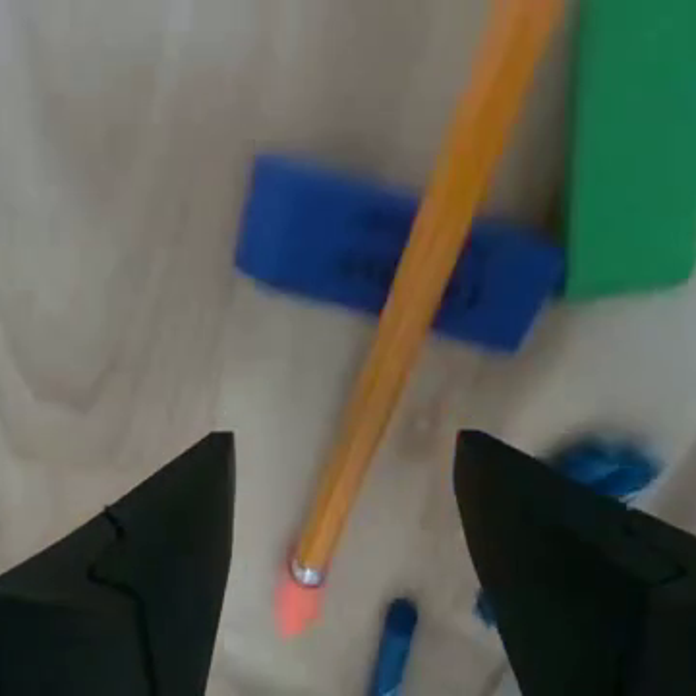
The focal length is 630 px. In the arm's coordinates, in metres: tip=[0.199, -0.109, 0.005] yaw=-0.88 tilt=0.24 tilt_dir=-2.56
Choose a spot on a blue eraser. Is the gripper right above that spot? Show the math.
Blue eraser: at (327, 221)
Where the gripper would land: (344, 409)
Error right in the picture ~ -0.004 m
Error up in the picture ~ 0.039 m
Picture right, in the arm's axes = (cos(yaw), sin(yaw)) = (cos(-0.88), sin(-0.88)) = (0.637, -0.771)
Picture up, in the arm's axes = (-sin(yaw), cos(yaw)) = (0.771, 0.637)
Move = error right * picture right + error up * picture up = -0.004 * (0.637, -0.771) + 0.039 * (0.771, 0.637) = (0.028, 0.028) m
New position = tip + move = (0.199, -0.109) + (0.028, 0.028) = (0.227, -0.081) m
Length of the move = sqrt(0.028**2 + 0.028**2) = 0.040 m
Lined up (within 0.02 m)? 0.040 >= 0.02, so no
